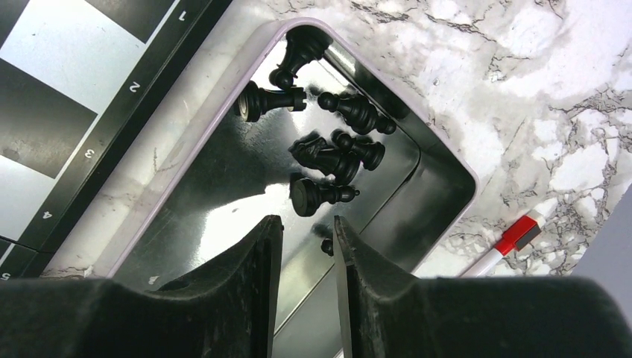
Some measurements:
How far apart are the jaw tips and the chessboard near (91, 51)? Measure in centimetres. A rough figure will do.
The gap is 10 cm.

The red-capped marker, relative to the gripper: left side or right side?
Right, judging by the image.

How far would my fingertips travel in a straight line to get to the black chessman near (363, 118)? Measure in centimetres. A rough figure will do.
Roughly 6 cm.

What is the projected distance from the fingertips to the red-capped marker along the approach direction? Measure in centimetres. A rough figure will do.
4 cm or so.

